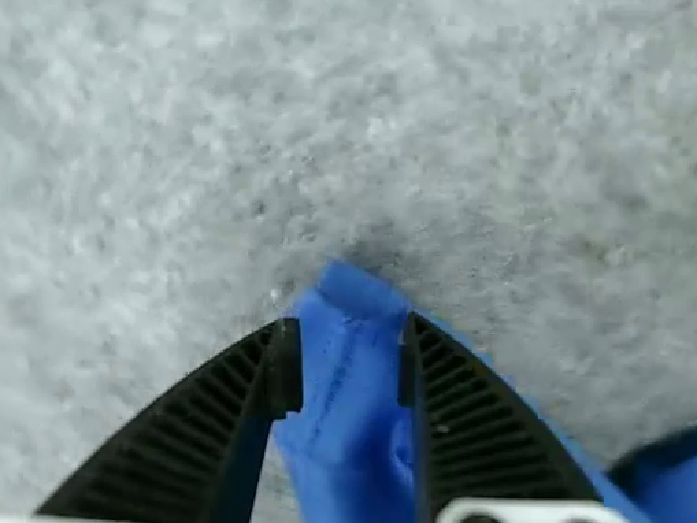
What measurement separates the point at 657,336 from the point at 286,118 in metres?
0.101

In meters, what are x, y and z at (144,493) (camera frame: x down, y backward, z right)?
(0.031, -0.084, -0.027)

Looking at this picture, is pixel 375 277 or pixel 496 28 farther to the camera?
pixel 375 277

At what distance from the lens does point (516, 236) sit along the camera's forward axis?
13.7 centimetres

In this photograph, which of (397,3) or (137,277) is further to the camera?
(137,277)

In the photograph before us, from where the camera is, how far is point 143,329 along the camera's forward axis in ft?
0.508

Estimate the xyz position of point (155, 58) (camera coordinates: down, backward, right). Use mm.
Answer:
(-38, -115, -36)

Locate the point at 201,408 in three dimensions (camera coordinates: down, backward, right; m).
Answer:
(0.024, -0.103, -0.024)

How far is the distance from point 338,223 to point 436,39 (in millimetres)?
44

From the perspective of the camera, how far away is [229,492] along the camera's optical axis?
9.1 cm

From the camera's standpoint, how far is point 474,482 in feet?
0.281

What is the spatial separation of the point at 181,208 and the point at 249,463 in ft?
0.190

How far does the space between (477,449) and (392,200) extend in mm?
58

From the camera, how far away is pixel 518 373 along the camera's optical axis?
159mm

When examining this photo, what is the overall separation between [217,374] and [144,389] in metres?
0.064

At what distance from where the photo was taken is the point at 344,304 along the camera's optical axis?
0.458 ft

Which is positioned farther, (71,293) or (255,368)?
(71,293)

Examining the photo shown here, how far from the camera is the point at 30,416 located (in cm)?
17.5

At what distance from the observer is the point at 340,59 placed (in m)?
0.115

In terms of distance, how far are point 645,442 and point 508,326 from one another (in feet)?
0.184

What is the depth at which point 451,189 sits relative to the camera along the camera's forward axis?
0.428 feet
